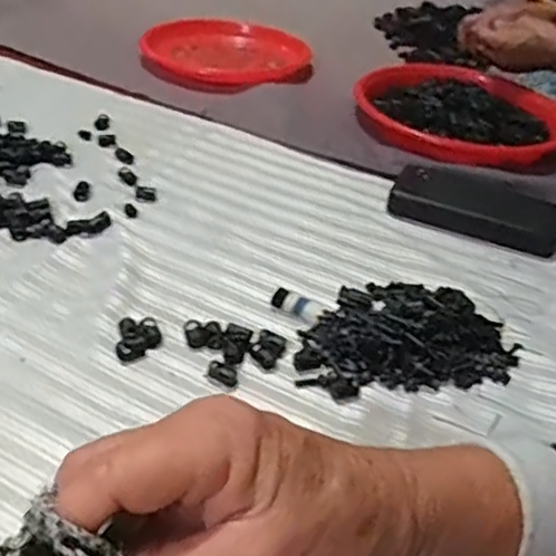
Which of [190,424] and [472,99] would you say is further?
[472,99]

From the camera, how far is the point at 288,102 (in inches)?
31.13

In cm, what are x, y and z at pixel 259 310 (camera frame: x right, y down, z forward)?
(-1.4, 2.4, 51.9)

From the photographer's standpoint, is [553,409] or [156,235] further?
[156,235]

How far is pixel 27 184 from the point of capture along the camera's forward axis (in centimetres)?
61.8

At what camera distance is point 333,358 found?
47.9 centimetres

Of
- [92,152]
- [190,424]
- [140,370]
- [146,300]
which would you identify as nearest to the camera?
[190,424]

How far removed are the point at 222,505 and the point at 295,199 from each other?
1.509 ft

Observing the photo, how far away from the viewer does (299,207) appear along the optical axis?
2.105ft

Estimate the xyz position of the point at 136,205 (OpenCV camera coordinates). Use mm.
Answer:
(-123, -63, 609)

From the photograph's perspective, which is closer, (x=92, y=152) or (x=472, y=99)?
(x=92, y=152)

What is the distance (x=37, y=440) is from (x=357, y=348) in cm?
21.5

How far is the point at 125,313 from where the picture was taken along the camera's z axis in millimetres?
500

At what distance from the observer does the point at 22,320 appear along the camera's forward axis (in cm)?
48.2

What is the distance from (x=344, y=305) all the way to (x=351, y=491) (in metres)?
0.296

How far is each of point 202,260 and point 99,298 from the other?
9.5cm

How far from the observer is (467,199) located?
2.031 feet

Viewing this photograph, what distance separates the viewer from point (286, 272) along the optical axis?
56.2cm

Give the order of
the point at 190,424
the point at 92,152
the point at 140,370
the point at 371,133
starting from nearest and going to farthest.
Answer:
the point at 190,424, the point at 140,370, the point at 92,152, the point at 371,133

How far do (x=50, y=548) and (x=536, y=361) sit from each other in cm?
39.1

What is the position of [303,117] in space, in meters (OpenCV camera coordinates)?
(0.028, -0.180, 0.791)

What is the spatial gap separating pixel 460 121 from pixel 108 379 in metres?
0.469

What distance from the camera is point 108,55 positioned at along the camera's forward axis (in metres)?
1.285
